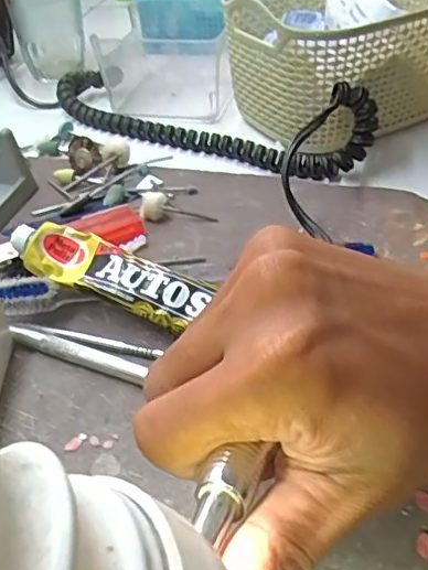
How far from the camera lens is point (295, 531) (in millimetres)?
148

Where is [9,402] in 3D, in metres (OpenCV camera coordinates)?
(-0.084, 0.048, 0.249)

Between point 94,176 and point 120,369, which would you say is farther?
point 94,176

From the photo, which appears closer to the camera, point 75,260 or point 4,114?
point 75,260

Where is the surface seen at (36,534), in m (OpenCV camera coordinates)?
(-0.021, 0.029, 0.072)

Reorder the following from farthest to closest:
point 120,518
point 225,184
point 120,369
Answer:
point 225,184
point 120,369
point 120,518

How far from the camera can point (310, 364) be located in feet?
0.489

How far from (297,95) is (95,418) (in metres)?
0.228

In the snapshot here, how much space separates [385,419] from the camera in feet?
0.517

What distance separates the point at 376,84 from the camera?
1.202ft

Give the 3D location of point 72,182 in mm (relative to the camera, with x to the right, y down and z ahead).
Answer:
(-89, -64, 377)

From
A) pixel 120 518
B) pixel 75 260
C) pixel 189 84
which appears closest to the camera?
pixel 120 518

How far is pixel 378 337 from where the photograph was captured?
164 millimetres

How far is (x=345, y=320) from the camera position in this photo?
0.533 feet

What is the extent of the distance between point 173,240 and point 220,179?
0.066 metres

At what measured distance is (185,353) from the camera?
0.582 ft

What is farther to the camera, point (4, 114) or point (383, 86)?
point (4, 114)

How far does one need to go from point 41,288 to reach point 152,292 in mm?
52

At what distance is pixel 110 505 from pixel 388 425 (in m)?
0.090

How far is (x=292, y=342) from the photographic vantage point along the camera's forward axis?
149 millimetres

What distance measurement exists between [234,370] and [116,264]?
0.133m

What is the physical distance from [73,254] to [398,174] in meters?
0.208

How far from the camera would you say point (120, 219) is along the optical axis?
33.0 cm
